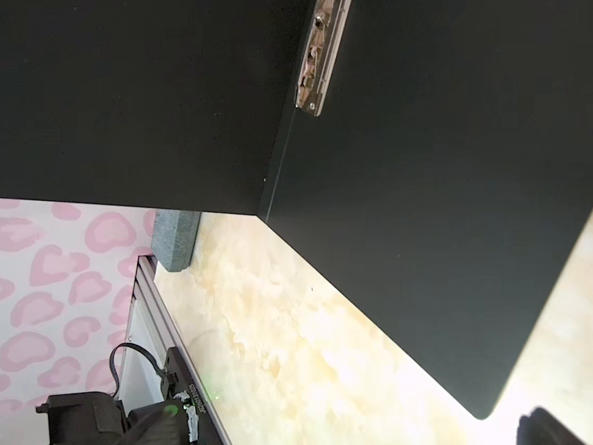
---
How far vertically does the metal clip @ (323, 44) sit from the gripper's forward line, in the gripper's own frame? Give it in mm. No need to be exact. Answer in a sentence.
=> It's 80 mm up.
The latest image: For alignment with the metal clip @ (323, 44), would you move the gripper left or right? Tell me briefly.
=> Should be left.
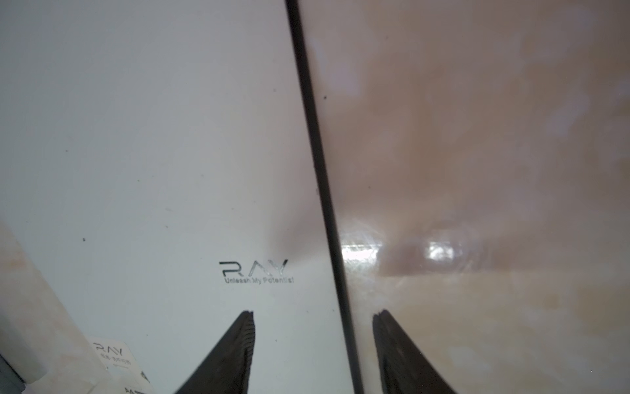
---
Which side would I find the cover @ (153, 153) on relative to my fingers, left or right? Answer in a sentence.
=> I'm going with left.
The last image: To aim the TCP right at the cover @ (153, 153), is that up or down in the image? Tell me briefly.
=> Looks like up.
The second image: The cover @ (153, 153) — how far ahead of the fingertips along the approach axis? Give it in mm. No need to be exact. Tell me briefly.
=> Around 53 mm forward.
